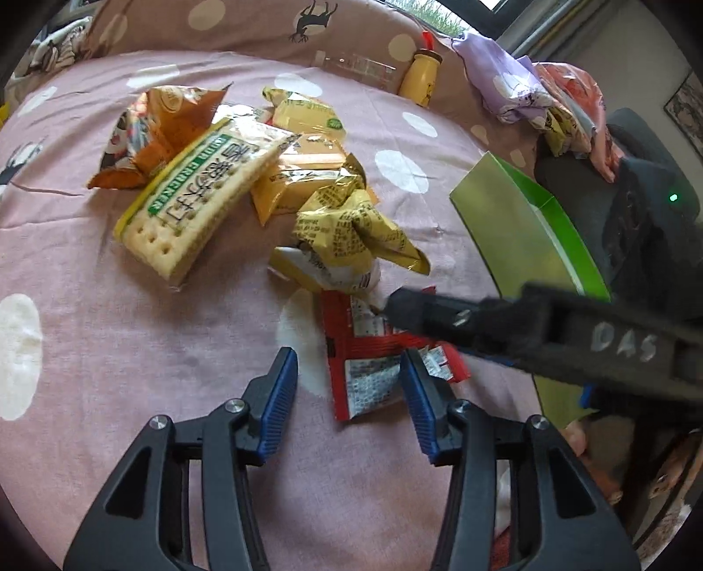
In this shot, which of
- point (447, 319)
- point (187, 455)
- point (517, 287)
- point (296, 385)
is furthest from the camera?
point (517, 287)

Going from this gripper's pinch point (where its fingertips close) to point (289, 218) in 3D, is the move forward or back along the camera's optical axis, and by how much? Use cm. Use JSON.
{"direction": "forward", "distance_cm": 3.7}

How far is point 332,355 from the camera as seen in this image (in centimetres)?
12.5

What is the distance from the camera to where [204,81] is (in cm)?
20.5

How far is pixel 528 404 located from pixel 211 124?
319mm

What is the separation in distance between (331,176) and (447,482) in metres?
0.200

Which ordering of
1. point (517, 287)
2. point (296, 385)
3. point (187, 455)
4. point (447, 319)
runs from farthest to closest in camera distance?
point (517, 287) > point (296, 385) > point (447, 319) > point (187, 455)

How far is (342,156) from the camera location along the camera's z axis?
180 millimetres

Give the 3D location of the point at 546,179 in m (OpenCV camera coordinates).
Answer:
(0.650, -0.358, 0.672)

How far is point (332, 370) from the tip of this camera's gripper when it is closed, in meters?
0.013

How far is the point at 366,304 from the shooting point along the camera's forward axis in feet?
0.455

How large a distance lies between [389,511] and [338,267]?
127mm

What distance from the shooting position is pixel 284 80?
26.9 cm

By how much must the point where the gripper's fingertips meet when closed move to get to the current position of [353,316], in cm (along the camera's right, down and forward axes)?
(0.1, -2.0, 0.4)

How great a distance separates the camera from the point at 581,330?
1.87 inches

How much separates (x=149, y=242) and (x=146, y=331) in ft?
0.140

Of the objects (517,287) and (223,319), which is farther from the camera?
(517,287)

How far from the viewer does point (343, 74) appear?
0.380 meters

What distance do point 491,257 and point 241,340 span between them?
229 millimetres

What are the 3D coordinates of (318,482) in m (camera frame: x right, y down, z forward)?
(-0.015, 0.087, 0.097)

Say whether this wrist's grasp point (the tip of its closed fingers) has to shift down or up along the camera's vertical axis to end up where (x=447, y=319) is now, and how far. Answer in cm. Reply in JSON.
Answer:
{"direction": "up", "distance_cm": 2.3}

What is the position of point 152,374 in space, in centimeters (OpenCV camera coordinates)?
(-8.8, 3.9, 9.1)

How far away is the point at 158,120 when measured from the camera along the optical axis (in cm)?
10.7

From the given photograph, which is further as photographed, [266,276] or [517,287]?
[517,287]

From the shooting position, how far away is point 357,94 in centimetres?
33.9

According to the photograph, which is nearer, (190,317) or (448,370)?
(190,317)

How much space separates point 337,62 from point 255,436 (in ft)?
1.843
